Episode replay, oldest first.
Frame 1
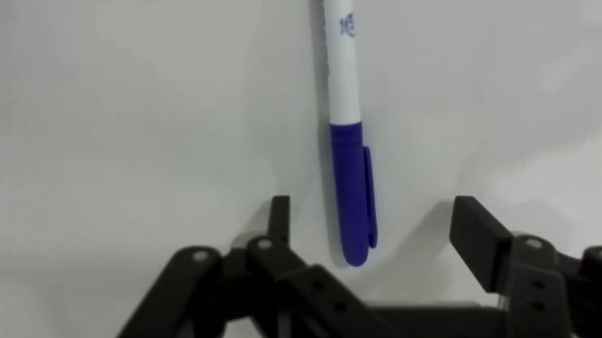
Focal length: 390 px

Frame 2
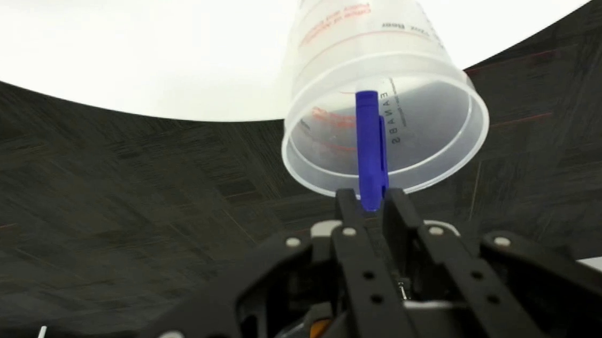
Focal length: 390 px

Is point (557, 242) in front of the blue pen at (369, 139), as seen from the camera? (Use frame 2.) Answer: no
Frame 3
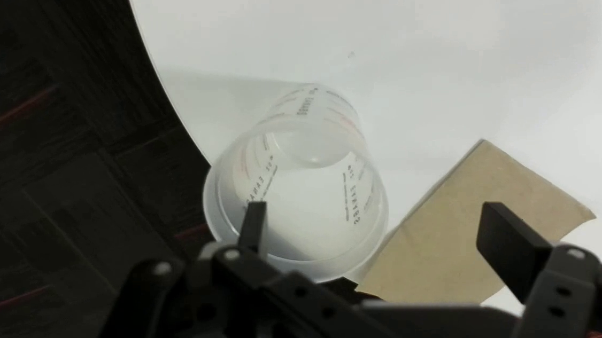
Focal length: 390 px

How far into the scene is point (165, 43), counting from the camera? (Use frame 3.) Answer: 27.5 centimetres
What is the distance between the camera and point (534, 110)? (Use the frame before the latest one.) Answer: 149.8 centimetres
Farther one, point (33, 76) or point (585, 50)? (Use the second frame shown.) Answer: point (585, 50)
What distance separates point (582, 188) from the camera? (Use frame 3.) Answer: 29.0 centimetres
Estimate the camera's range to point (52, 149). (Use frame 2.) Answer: 151.5 centimetres
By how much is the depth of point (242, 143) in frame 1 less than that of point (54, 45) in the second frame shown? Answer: 9.4 centimetres
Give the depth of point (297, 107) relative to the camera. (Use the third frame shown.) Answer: 21.4 centimetres
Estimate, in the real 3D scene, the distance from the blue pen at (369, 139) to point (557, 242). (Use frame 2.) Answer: 301.0 centimetres
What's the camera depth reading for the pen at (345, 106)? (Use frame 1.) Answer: 14.9 centimetres
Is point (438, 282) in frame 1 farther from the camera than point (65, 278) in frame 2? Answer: no
